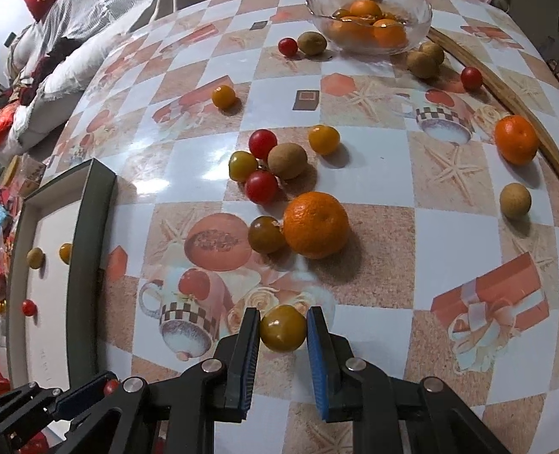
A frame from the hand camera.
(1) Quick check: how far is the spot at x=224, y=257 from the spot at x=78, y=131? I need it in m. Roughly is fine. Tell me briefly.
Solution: The distance separating the spot at x=224, y=257 and the spot at x=78, y=131 is roughly 0.37 m.
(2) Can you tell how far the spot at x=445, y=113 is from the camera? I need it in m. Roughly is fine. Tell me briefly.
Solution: The spot at x=445, y=113 is at a depth of 0.17 m.
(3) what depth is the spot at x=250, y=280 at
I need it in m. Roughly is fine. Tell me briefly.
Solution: The range from the camera to the spot at x=250, y=280 is 0.16 m.
